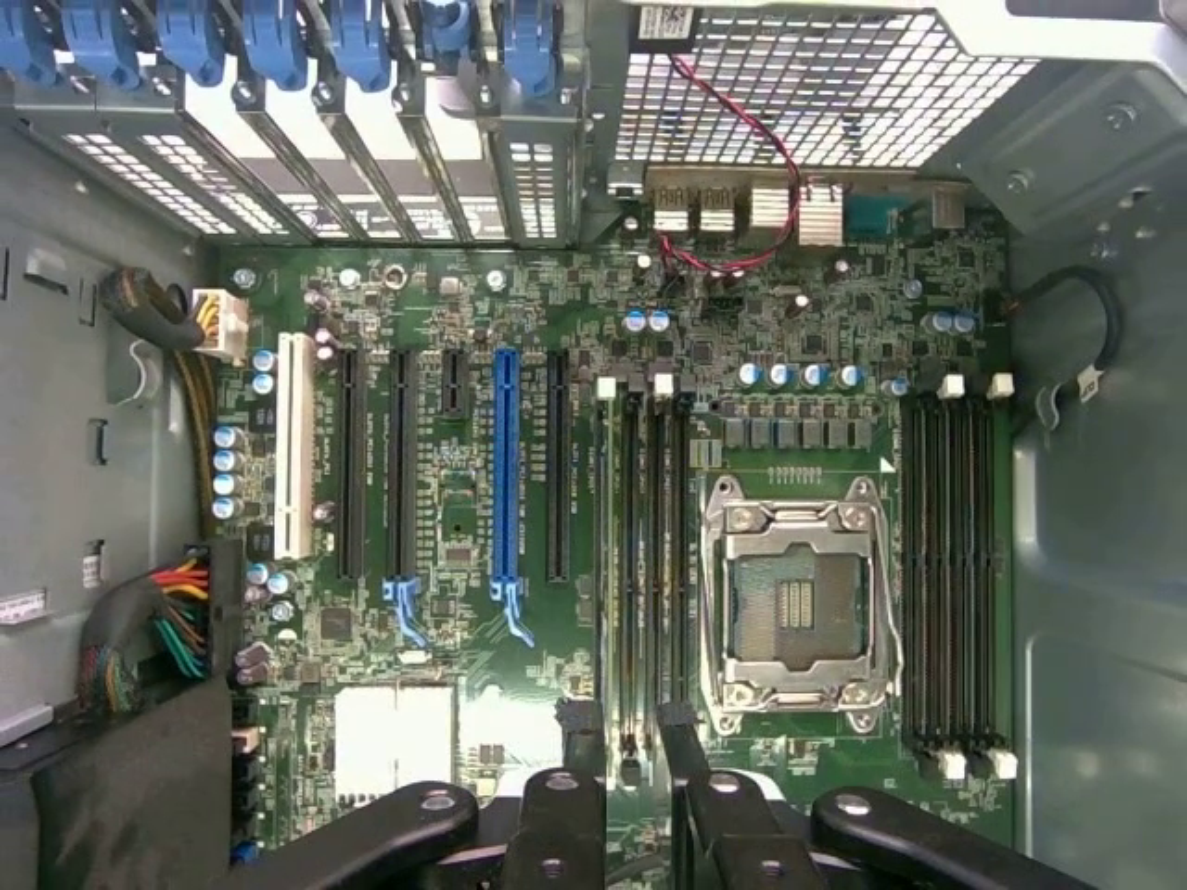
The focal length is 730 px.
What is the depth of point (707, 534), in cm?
29.2
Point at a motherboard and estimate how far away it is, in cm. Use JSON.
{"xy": [529, 481], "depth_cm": 29.2}
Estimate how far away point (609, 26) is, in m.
0.178
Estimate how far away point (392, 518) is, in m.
0.289
